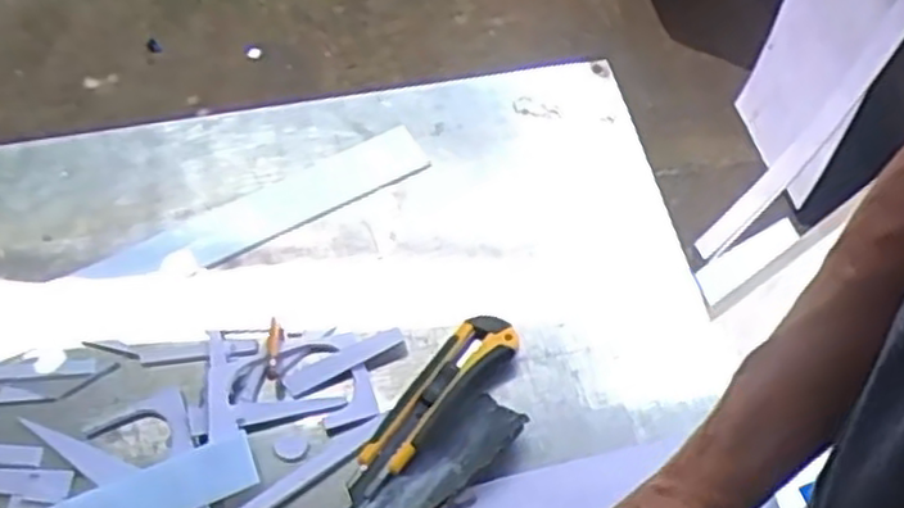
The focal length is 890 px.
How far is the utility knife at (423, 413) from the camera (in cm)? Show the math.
Opposite edges: (510, 323), (348, 491)
Physical size parallel to the image plane ≈ 15.6 cm
Size in pixels = sqrt((510 - 348)^2 + (491 - 323)^2) = 233 px
Distance from the camera = focal length * physical size / size in pixels = 890 * 15.6 / 233 = 59.6 cm
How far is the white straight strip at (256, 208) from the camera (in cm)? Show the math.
Opposite edges: (93, 277), (412, 135)
Physical size parallel to the image plane ≈ 28.4 cm
Size in pixels = sqrt((412 - 93)^2 + (277 - 135)^2) = 349 px
Distance from the camera = focal length * physical size / size in pixels = 890 * 28.4 / 349 = 72.4 cm
